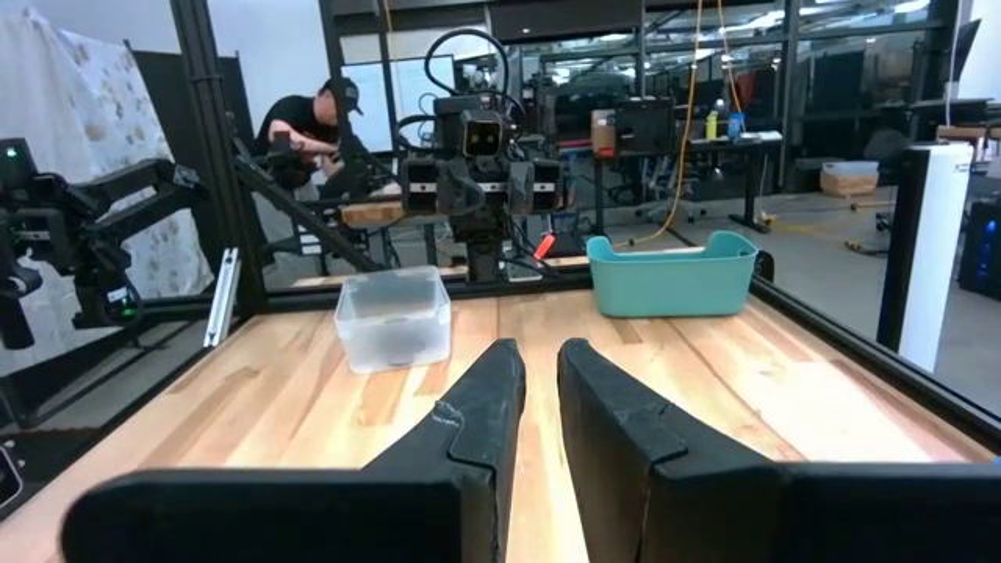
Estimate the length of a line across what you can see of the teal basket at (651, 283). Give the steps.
Real size ≈ 18.5 cm
Opposite edges: (594, 276), (753, 273)
Size in the image = √((753 − 594)² + (276 − 273)²) = 159 px
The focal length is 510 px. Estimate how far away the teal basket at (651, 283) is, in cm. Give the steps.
Distance = focal length × real size ÷ size in the image = 510 × 18.5 ÷ 159 = 59.3 cm
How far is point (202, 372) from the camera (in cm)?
59.2
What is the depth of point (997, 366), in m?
1.946
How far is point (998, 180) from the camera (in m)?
2.792
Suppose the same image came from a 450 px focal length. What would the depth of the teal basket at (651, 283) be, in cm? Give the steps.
Distance = focal length × real size ÷ size in the image = 450 × 18.5 ÷ 159 = 52.4 cm
